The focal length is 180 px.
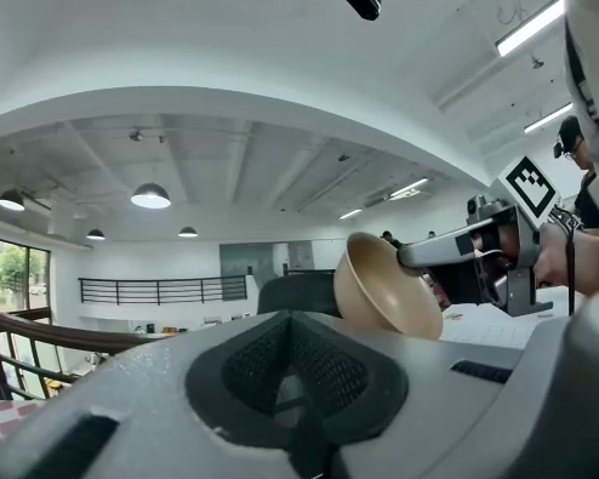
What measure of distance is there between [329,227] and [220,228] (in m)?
4.498

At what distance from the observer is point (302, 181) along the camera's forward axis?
5075mm

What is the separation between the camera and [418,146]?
1.506m

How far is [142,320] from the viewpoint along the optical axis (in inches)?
187.01

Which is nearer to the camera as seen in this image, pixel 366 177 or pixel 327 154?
pixel 327 154

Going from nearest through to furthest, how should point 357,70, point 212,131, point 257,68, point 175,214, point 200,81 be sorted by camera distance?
point 200,81
point 257,68
point 357,70
point 212,131
point 175,214

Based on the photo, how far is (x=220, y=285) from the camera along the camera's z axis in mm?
6148

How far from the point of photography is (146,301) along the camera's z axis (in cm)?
492.8

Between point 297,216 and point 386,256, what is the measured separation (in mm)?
7449

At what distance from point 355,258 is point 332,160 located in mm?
4441

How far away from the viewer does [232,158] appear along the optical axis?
367.6 cm

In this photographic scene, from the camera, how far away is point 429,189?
5.315 m

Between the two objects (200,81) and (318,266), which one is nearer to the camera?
(200,81)

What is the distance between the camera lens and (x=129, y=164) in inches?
109.45

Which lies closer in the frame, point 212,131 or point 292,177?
point 212,131

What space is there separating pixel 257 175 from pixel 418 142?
157.25 inches

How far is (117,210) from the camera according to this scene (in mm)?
4267

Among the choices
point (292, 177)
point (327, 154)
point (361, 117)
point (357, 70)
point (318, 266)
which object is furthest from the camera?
point (318, 266)

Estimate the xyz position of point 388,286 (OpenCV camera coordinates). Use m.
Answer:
(0.099, 0.054, 0.194)

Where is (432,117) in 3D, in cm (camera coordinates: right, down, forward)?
(195.4, -171.0, 201.1)

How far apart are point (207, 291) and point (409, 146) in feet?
22.005

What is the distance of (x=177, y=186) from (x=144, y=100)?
4.329 meters

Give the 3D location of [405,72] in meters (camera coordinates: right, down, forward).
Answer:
(1.568, -2.331, 1.819)
